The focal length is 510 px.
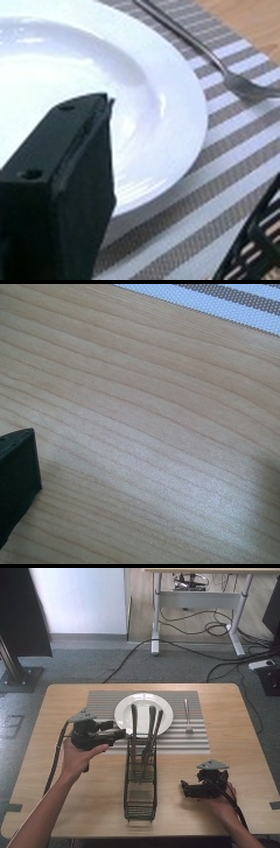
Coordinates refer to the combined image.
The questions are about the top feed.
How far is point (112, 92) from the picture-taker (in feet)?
1.171

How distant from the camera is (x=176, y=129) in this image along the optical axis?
0.313 m

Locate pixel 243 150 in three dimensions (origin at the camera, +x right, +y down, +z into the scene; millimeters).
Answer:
(74, 7, 354)

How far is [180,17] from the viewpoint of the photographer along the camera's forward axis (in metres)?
0.466

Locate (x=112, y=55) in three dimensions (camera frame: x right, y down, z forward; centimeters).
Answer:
(-1.8, -6.0, 36.6)

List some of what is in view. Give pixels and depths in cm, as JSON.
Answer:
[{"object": "white plate", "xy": [8, 80], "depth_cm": 34.9}, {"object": "fork", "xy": [208, 55], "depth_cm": 42.6}]

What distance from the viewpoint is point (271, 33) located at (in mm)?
480

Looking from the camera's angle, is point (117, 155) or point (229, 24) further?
point (229, 24)

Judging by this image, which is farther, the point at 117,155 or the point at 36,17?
the point at 36,17

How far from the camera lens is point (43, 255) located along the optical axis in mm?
82

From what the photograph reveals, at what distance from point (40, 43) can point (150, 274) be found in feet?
0.610

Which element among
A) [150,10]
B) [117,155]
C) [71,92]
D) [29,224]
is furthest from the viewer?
[150,10]

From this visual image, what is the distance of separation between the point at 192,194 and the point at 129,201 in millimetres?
67

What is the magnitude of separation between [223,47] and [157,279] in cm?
24.1

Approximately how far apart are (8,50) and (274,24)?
0.866ft

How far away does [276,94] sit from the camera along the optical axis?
40.5cm

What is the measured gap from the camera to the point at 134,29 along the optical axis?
0.376 m

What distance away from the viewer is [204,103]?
0.327 meters
